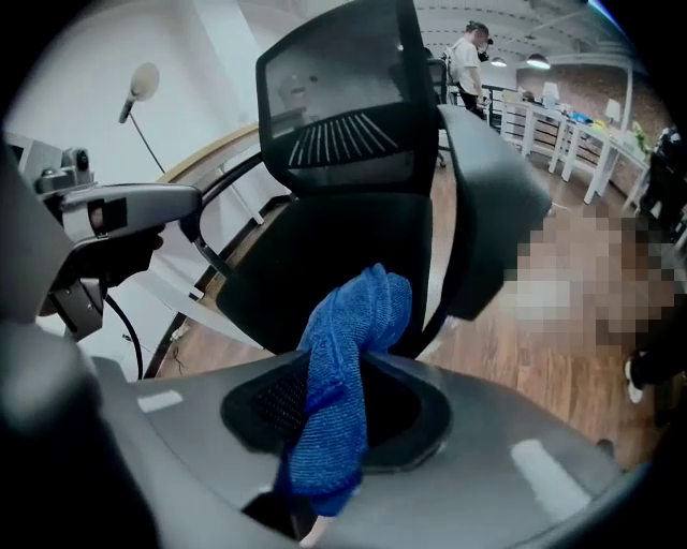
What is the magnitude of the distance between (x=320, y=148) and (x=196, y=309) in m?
0.648

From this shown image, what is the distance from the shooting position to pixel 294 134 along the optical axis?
363 millimetres

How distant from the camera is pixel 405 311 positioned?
112 millimetres

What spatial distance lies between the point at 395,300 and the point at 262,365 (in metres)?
0.093

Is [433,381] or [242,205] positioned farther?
[242,205]

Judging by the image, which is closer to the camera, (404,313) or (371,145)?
(404,313)

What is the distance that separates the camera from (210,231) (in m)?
1.182

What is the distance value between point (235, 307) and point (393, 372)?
40.8cm

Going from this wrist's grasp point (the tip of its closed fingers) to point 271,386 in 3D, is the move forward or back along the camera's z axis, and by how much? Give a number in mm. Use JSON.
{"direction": "back", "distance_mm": 49}

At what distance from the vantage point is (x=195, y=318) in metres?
0.439

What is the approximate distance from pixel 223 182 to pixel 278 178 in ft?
0.611

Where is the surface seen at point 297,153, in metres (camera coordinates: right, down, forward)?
(-0.123, -0.338, 0.400)

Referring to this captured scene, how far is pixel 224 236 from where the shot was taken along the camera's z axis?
1.311 meters

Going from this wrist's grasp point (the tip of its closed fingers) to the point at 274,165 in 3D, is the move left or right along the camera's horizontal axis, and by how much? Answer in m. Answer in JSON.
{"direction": "left", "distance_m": 0.204}

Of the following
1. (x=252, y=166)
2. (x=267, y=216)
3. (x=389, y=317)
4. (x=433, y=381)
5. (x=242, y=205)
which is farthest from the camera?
(x=267, y=216)

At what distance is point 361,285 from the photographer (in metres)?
0.118

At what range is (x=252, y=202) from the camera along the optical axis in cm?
146.0

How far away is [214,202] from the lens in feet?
3.743

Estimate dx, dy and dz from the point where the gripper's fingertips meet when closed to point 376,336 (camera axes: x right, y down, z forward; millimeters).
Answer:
(30, -11, -7)

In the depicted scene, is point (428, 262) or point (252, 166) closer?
point (428, 262)

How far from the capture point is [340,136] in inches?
13.13

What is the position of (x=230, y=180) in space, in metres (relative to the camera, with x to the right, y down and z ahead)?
(-0.310, -0.254, 0.370)

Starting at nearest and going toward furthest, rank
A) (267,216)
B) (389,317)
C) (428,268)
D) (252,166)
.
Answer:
(389,317) < (428,268) < (252,166) < (267,216)

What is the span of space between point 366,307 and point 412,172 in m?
0.371

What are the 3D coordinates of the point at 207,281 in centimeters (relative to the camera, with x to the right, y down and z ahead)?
(-119.8, 9.6, 122.2)

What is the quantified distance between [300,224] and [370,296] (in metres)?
0.412

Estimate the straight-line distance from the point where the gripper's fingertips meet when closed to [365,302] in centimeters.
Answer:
3.9
